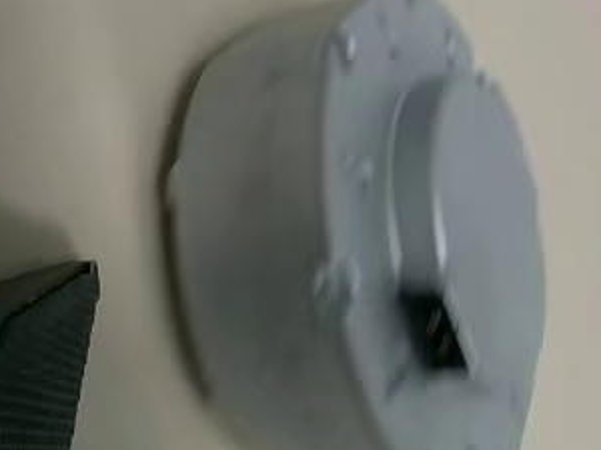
> How far is point <65, 51> located from point <313, 155>?
Options: 6.5 centimeters | 3.7 centimeters
3.7 centimeters
> How far into the scene is point <325, 151>, counting from the camera?
Options: 18.1 centimeters | 33.7 centimeters | 9.7 centimeters | 62.8 centimeters
9.7 centimeters
> Estimate, in the real 3D scene, the distance from point <325, 151> to point <249, 365>.
Options: 5.6 centimeters | 3.1 centimeters
3.1 centimeters
> Work out how far point <313, 155> is from the camera's viewpoint.
Options: 9.7 centimeters | 45.6 centimeters | 4.5 centimeters | 21.1 centimeters
9.7 centimeters
